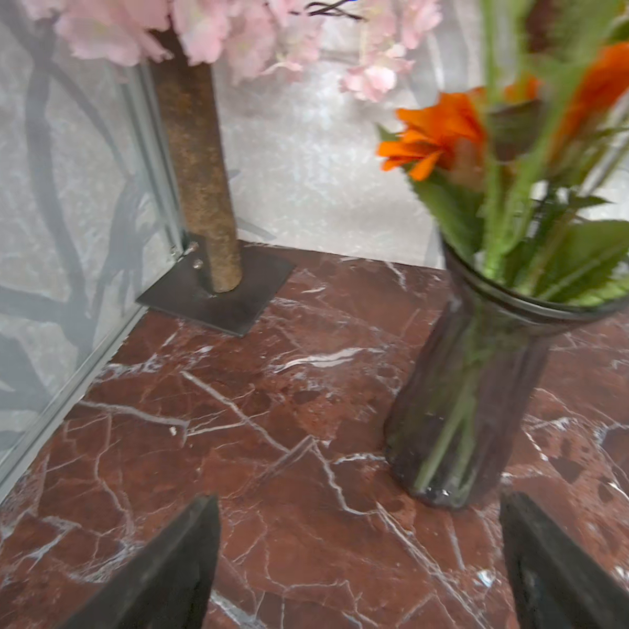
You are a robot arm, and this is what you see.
Prompt: If we want the vase @ <467, 391> and the brown trunk @ <197, 174> less likely to touch, which way should the brown trunk @ <197, 174> be nudged sideways in the picture, right or left?
Response: Left

Prompt: To crop this photo so the vase @ <467, 391> stays in but the brown trunk @ <197, 174> is cut off, which side should I trim from, right or left?
Response: Left

Prompt: Lowering the maximum range of a depth filter until one of the vase @ <467, 391> or the brown trunk @ <197, 174> is dropped, which goes first?
Response: The brown trunk

